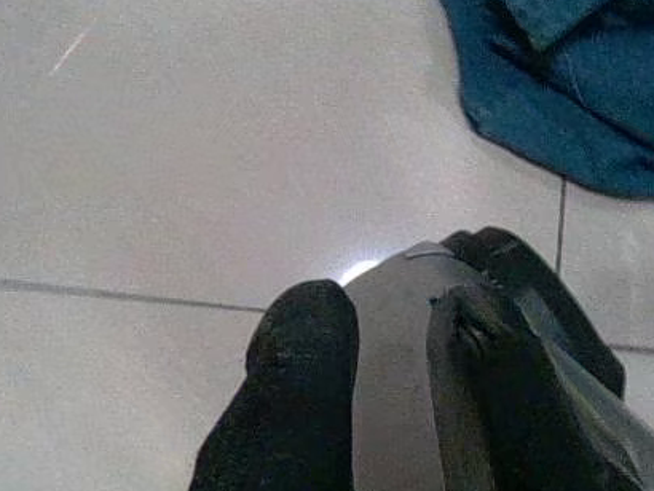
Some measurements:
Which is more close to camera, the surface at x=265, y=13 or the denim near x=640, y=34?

The denim near x=640, y=34.

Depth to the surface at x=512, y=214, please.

49.2 centimeters.

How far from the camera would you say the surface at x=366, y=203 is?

51.5 centimeters.

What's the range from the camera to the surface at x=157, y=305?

53.5 centimeters.

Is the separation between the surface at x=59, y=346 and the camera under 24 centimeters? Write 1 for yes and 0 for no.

0

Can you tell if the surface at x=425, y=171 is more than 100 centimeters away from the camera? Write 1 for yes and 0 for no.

0

